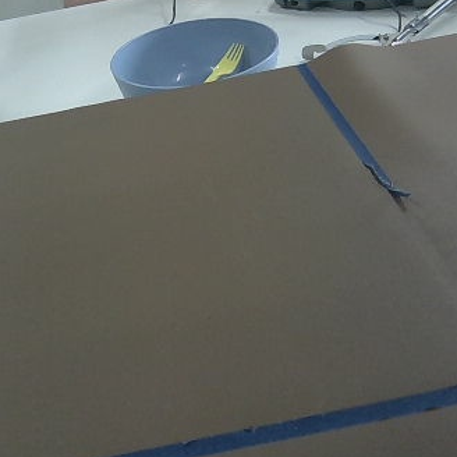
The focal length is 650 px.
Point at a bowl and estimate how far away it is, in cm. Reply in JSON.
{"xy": [174, 55], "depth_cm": 81.3}
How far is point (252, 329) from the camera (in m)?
0.372
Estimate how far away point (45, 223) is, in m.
0.493
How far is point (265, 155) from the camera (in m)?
0.523
